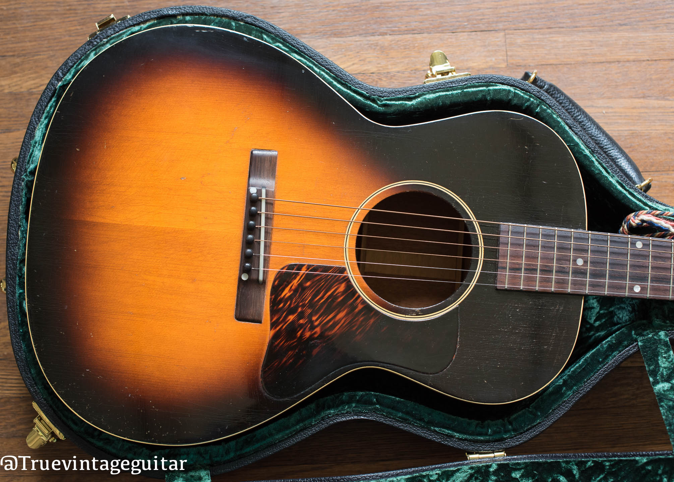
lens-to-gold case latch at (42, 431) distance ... 434 mm
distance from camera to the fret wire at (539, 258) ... 434 mm
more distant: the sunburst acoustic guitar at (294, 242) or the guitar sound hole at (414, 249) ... the guitar sound hole
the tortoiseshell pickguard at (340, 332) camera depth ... 426 mm
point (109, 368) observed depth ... 410 mm
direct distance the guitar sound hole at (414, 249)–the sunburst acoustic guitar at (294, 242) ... 132 mm
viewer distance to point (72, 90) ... 416 mm
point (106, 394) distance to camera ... 412 mm
